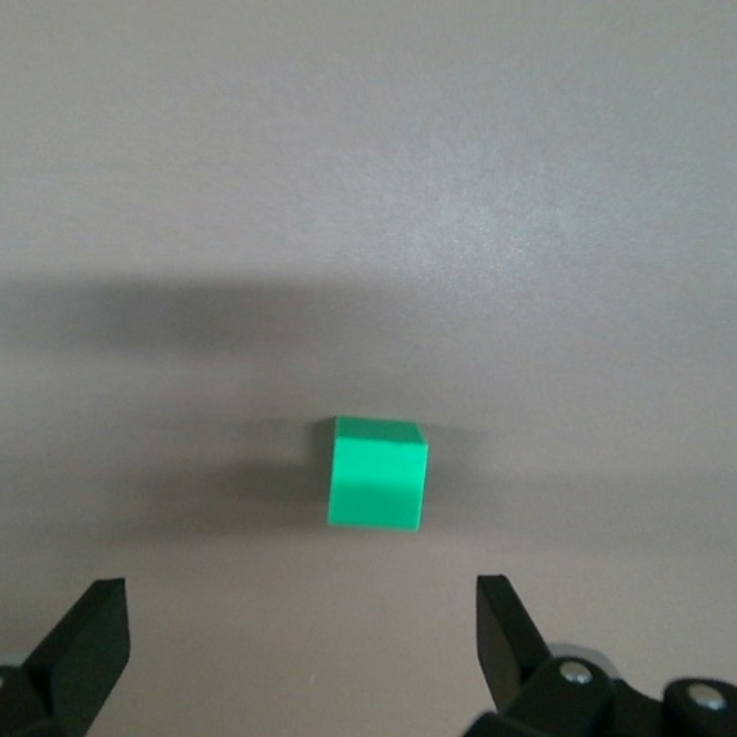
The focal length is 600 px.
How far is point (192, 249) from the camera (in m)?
0.24
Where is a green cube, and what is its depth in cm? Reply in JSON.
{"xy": [380, 453], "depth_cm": 22.3}
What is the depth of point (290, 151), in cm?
23.3
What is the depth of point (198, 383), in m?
0.25
